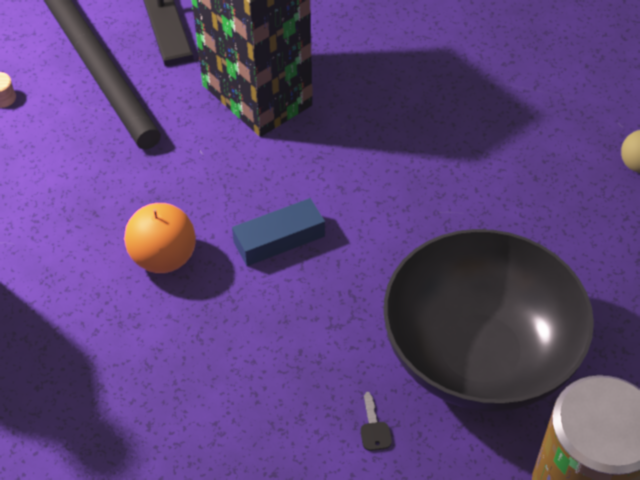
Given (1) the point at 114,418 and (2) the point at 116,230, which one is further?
(2) the point at 116,230

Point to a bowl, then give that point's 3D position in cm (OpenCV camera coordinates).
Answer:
(487, 319), at (13.9, 6.6, 91.9)

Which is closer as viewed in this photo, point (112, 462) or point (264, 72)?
point (112, 462)

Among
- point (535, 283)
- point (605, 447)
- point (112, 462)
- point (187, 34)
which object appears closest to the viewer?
point (605, 447)

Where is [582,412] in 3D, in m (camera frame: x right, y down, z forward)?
(0.177, 0.116, 0.746)

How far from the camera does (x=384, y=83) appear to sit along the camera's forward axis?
1.095 meters

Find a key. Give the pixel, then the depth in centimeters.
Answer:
(374,429), 85.9 centimeters

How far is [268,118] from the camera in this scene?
104.1 centimetres

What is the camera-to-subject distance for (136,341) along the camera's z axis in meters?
0.914

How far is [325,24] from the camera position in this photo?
1.148 metres

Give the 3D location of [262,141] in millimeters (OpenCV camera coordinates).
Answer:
(-54, -93, 1049)

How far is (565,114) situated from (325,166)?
240 mm

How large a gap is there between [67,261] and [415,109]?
1.184 ft

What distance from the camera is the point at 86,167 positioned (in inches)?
40.58

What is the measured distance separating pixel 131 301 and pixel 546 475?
373 millimetres

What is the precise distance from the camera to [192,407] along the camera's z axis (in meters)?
0.876

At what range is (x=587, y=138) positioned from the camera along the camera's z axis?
104.8cm

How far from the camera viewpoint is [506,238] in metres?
0.909

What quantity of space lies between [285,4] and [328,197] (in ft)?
0.578
